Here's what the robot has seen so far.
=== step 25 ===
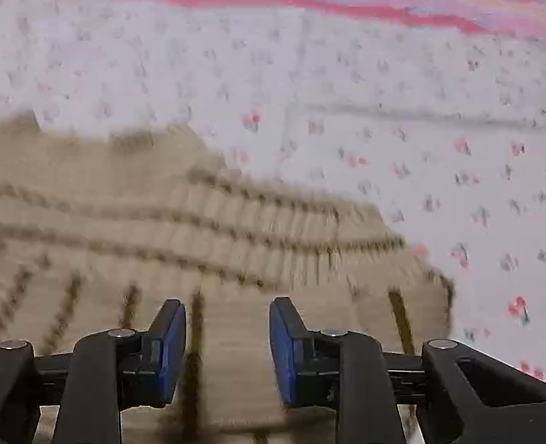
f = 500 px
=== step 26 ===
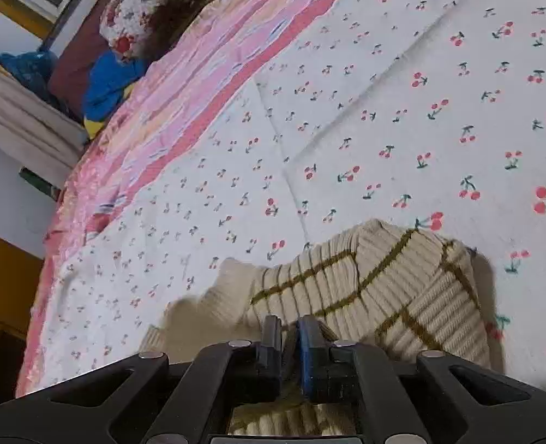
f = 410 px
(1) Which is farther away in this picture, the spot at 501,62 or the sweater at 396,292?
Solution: spot at 501,62
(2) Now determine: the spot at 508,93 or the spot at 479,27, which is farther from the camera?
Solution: spot at 479,27
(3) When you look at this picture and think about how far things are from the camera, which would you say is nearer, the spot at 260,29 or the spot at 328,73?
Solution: spot at 328,73
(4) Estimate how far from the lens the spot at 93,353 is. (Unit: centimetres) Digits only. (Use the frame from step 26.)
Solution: 46.8
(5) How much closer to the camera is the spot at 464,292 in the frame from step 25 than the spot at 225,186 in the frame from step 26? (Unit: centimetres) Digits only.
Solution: 17.3
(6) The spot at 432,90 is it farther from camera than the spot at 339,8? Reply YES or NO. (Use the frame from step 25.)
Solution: NO
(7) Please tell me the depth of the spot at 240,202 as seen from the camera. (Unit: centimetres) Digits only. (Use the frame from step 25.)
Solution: 26.5
